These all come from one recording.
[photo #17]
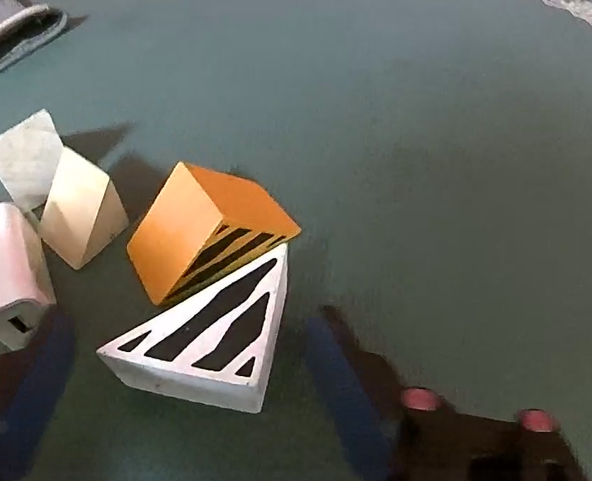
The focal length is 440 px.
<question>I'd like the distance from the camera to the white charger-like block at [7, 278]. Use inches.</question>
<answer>About 4 inches.</answer>
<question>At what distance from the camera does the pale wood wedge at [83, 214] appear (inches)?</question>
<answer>It's 6 inches away.</answer>
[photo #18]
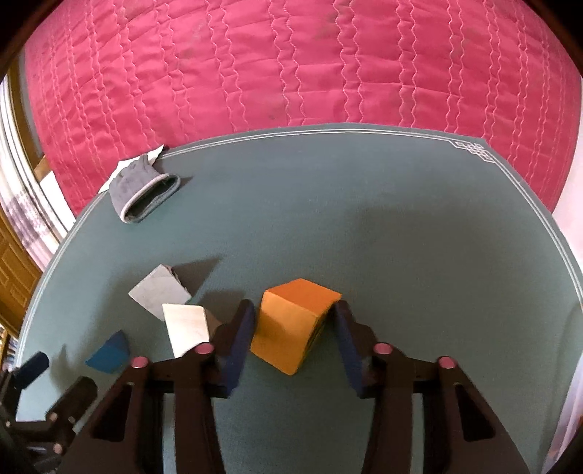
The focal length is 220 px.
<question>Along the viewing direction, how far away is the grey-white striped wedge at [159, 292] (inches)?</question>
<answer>Maybe 5 inches.</answer>
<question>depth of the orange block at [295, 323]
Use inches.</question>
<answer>Close to 4 inches.</answer>
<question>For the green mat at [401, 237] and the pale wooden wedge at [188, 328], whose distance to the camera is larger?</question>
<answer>The green mat lies farther out.</answer>
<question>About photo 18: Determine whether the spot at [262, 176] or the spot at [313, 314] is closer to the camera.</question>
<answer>The nearer one is the spot at [313, 314].</answer>
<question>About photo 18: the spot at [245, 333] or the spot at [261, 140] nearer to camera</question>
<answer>The spot at [245, 333] is closest.</answer>
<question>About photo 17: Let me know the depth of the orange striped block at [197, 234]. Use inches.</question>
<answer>Its depth is about 5 inches.</answer>
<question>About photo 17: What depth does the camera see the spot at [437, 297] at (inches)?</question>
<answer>I'd say 6 inches.</answer>
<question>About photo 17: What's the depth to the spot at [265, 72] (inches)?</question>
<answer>That's 9 inches.</answer>
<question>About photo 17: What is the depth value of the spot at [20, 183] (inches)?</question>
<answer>The spot at [20, 183] sits about 6 inches away.</answer>
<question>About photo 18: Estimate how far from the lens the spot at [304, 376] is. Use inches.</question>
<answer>It's roughly 4 inches from the lens.</answer>
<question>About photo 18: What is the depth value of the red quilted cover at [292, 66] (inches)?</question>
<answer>I'd say 11 inches.</answer>
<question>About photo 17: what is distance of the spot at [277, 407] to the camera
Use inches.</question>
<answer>5 inches or so.</answer>
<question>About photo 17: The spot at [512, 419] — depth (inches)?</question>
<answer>Depth: 5 inches.</answer>
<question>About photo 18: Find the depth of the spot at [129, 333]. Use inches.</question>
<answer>5 inches from the camera.</answer>
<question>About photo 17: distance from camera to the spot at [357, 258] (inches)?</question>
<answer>Depth: 6 inches.</answer>
